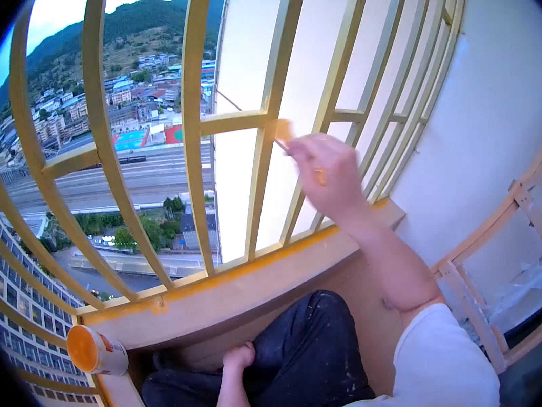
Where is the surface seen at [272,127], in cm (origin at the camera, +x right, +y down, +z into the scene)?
(0.2, -11.7, 30.9)

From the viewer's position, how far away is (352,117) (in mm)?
403

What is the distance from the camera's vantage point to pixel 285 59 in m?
0.235

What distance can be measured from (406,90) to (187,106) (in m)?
0.588

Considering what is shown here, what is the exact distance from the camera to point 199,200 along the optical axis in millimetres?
334

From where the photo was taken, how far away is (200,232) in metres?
0.394

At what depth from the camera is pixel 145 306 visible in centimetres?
44.2

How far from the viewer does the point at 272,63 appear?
0.241 metres

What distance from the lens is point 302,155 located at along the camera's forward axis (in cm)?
23.9

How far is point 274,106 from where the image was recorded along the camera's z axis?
0.928ft

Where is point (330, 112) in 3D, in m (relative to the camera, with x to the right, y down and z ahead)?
(0.108, -0.166, 0.347)

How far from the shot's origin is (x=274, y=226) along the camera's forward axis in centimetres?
97.0

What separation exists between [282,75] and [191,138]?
0.498 feet

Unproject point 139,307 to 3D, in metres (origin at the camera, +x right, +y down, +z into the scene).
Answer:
(-0.363, 0.284, 0.436)
